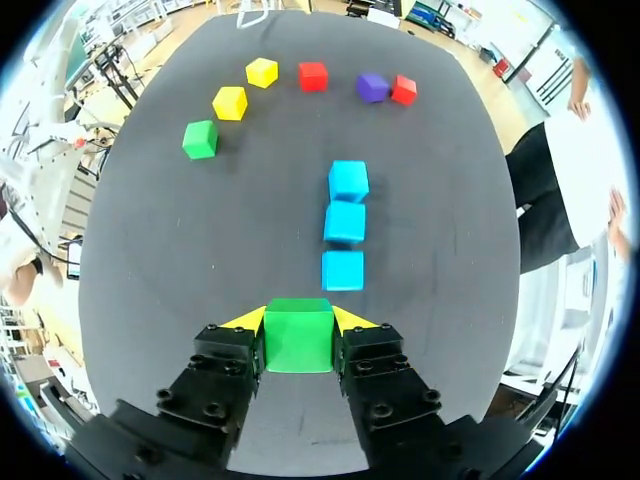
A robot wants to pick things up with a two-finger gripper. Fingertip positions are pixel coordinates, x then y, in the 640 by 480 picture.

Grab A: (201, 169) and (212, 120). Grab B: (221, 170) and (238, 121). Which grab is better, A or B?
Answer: A

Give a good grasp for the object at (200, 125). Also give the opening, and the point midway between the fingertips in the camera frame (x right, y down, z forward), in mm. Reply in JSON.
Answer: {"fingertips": [[202, 168], [223, 121]], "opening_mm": 66, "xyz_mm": [-104, -99, 201]}

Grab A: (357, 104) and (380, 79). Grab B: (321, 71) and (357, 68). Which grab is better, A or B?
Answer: A

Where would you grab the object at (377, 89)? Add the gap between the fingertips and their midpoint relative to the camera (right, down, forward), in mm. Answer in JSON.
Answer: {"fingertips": [[353, 81], [388, 99]], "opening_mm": 54, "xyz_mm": [86, -194, 229]}

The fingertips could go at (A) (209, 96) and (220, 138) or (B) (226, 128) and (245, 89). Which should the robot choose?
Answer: B

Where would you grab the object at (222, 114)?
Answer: [[204, 109], [262, 109]]

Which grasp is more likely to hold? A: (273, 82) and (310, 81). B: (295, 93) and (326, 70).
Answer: B

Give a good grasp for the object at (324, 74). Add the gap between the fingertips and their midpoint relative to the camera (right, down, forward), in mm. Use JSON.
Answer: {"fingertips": [[292, 81], [331, 79]], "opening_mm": 53, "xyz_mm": [6, -203, 226]}

